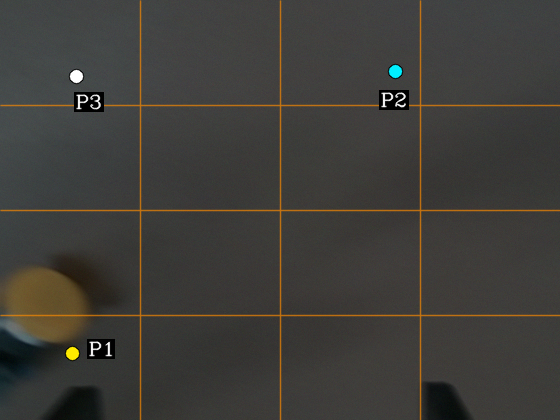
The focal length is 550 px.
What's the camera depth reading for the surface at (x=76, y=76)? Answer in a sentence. Its depth is about 238 mm.
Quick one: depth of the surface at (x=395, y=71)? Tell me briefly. Roughly 226 mm.
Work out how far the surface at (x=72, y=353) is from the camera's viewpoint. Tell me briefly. Roughly 288 mm.
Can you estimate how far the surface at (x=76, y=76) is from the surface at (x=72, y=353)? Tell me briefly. Roughly 142 mm.
